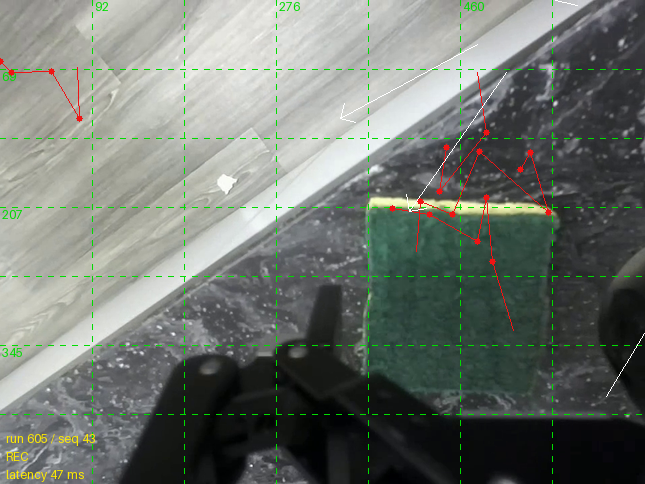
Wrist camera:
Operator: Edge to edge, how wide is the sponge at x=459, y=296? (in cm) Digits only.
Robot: 6.7
